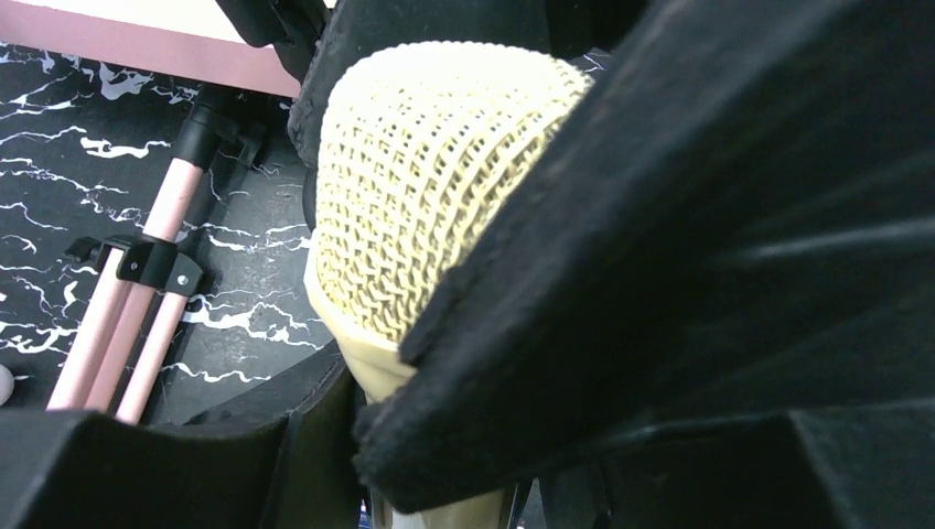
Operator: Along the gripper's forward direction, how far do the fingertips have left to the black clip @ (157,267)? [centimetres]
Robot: 10.7 centimetres
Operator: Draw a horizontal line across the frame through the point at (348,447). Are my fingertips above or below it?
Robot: above
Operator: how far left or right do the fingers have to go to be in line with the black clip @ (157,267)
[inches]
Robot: left by 7.3 inches
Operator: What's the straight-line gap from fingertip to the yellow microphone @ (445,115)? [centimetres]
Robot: 9.6 centimetres
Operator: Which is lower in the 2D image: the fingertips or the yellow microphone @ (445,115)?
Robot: the fingertips
